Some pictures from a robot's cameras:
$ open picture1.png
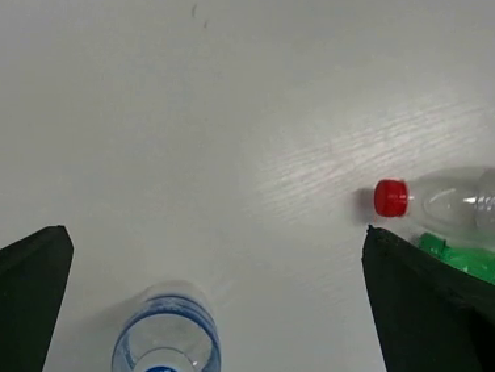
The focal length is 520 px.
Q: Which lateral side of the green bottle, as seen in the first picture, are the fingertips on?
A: Left
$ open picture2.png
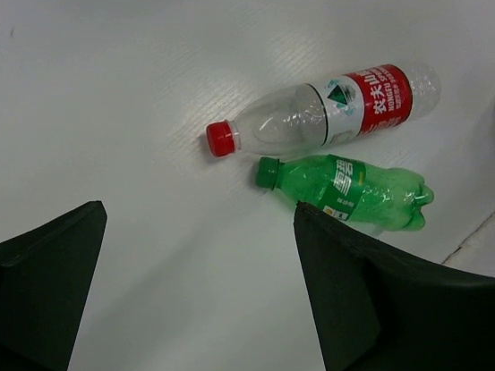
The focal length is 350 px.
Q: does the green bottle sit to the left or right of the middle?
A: Right
